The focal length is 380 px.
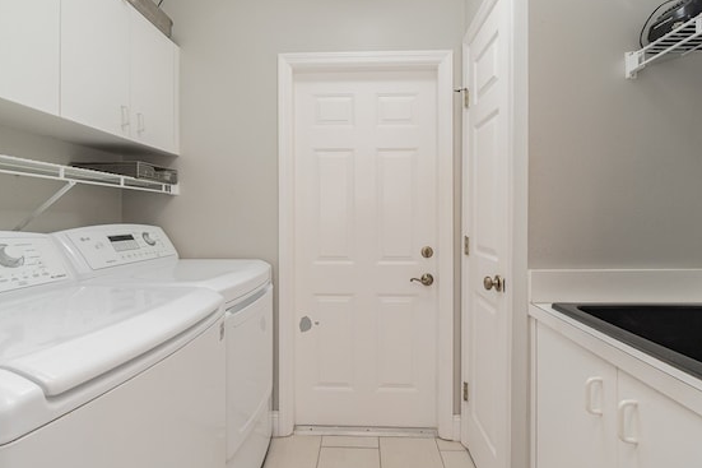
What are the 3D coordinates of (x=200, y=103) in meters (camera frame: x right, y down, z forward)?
(-0.85, -0.74, 2.12)

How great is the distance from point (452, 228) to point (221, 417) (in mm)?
1414

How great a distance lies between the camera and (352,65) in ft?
6.83

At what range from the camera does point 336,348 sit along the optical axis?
2.19 metres

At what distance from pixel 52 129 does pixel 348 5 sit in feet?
5.07

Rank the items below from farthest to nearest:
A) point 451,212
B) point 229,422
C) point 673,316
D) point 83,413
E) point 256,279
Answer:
point 451,212
point 256,279
point 229,422
point 673,316
point 83,413

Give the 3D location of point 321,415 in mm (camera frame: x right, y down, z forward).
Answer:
(-166, 1036, 2192)

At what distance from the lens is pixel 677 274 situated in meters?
1.20

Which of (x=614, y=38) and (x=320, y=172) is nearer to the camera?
(x=614, y=38)

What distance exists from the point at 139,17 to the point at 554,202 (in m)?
1.92

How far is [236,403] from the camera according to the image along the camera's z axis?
1417 millimetres

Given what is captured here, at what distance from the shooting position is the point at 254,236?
2.14 metres

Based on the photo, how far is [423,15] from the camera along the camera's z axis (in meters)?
2.03

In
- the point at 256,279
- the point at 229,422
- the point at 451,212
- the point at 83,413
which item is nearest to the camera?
the point at 83,413

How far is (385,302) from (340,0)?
1.71m

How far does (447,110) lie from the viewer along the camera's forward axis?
2.02 metres

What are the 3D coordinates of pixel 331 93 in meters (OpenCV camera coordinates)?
(-0.11, -0.81, 2.16)

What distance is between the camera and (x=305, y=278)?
219cm

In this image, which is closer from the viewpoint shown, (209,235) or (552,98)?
(552,98)

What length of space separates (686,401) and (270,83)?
2110 mm

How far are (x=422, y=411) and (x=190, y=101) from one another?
2.19 metres

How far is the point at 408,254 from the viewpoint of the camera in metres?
2.15

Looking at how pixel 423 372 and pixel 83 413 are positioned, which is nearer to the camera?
pixel 83 413
